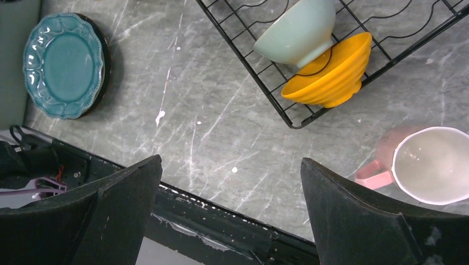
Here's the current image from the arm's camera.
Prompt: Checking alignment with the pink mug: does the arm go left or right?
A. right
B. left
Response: A

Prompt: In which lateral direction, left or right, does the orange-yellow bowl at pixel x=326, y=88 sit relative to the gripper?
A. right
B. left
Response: A

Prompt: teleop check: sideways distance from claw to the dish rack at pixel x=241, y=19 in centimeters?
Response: right by 1.0 cm

